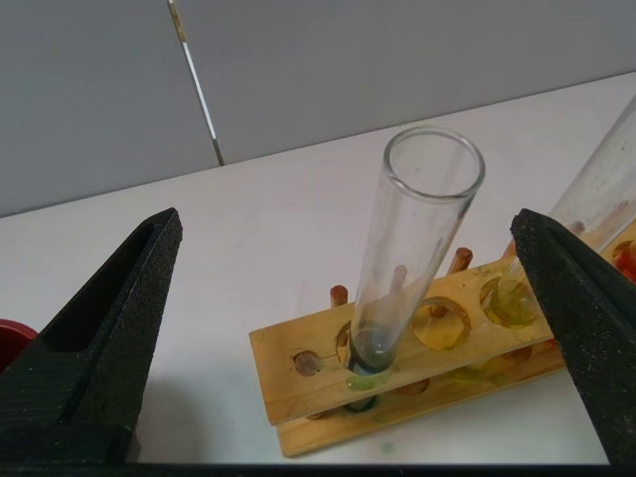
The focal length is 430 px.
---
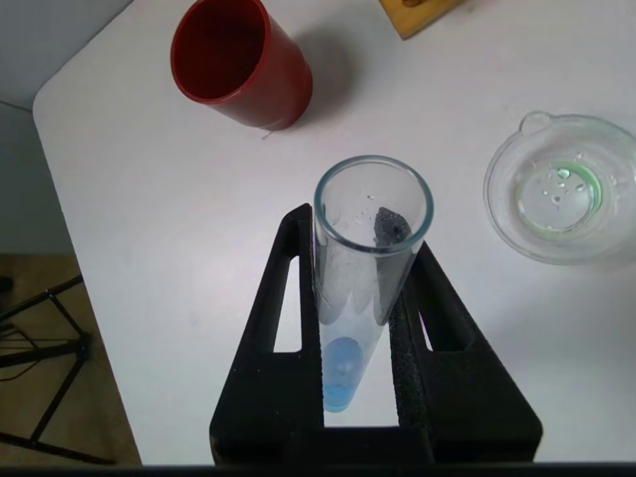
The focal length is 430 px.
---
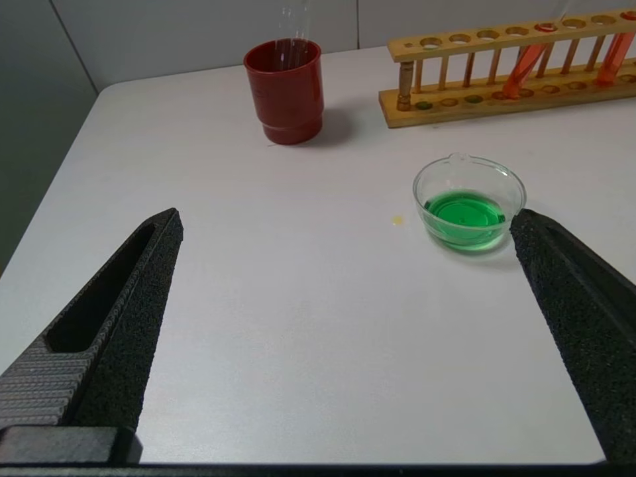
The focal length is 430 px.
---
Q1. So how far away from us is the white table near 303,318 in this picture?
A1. about 328 millimeters

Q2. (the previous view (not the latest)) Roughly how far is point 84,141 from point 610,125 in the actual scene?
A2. about 486 millimeters

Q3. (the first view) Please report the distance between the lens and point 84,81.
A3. about 260 millimeters

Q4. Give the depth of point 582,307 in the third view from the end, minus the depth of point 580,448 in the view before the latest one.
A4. -184 millimeters

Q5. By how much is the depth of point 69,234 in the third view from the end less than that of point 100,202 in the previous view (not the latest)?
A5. 134 millimeters

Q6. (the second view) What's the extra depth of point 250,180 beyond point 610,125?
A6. about 108 millimeters

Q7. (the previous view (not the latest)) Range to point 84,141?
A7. about 465 millimeters

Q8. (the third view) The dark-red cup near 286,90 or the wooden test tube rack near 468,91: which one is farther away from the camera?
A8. the wooden test tube rack

